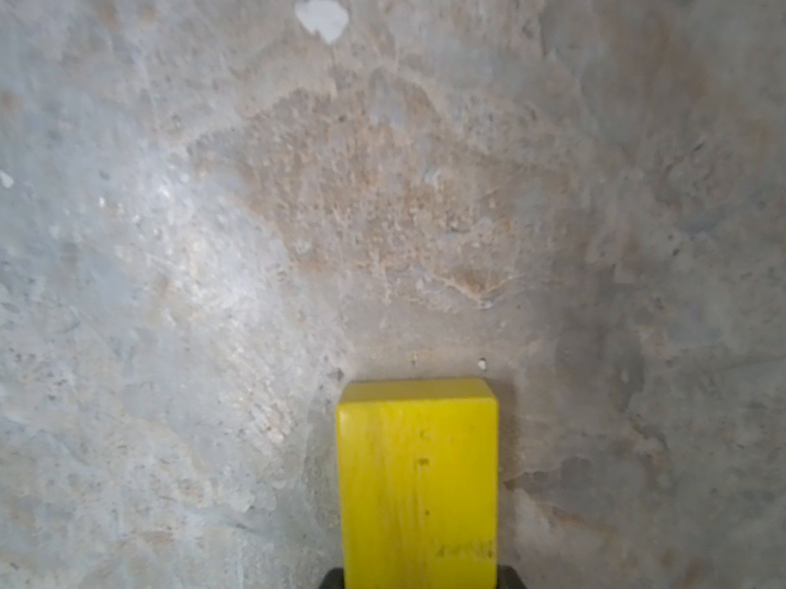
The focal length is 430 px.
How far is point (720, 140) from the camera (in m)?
0.088
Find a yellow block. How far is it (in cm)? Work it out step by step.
Position in the image: (414, 431)
Opposite edges: (343, 540), (495, 540)
Span in the image = 495 - 343 = 152 px
Physical span ≈ 2.8 cm
Distance from the camera = focal length * physical span / span in the image = 430 * 2.8 / 152 = 7.9 cm
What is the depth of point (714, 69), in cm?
8.6
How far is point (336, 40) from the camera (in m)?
0.083
